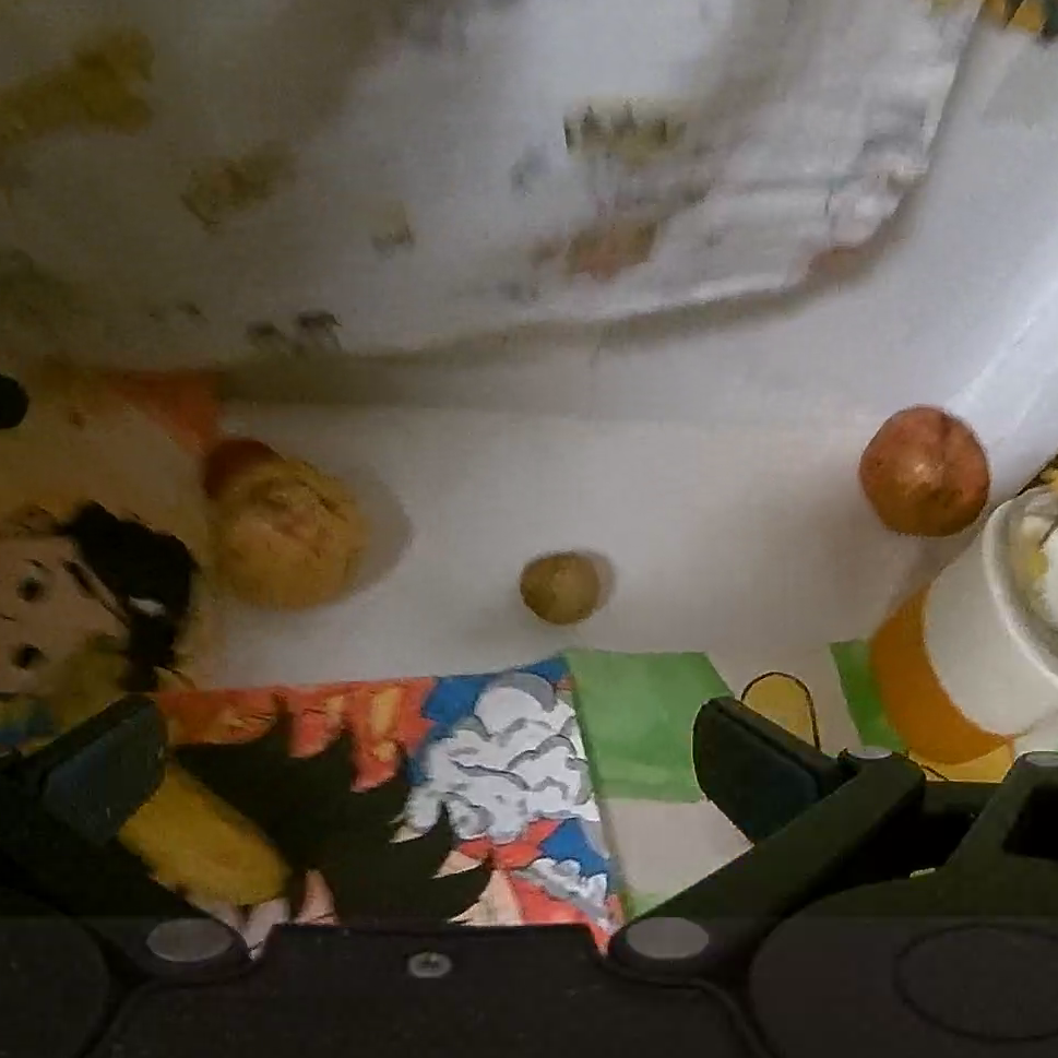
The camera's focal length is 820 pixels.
Someone told to hand over the right one of the wrinkled fruit at (289, 546) and the cup, as seen in this photo, gives the wrinkled fruit at (289, 546). Was that wrong?
yes
If the small brown fruit at (561, 587) is towed to the right on screen, is it being pulled toward the cup?
yes
Does a tool sliding straight from the banana to the small brown fruit at (561, 587) move toward the image's left edge?
no
Which would need a bigger patch of clear table to be put down, the small brown fruit at (561, 587) or the apple?
the apple
If I want to set a napkin beside the wrinkled fruit at (289, 546) on the side facing the apple, which side of the wrinkled fruit at (289, 546) is that in the image, right or left?
right
Should a gripper that must stay clear of the apple avoid moving right from the banana, as seen by the camera?
yes
